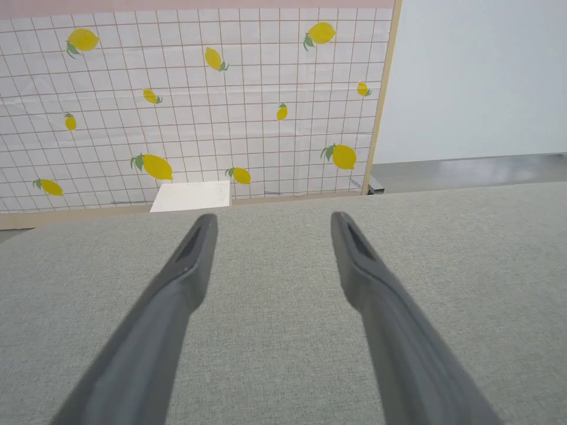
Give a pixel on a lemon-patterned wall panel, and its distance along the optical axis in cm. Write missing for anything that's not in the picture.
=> (x=182, y=106), 77.0 cm
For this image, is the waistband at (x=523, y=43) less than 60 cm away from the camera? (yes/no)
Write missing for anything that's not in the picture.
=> missing
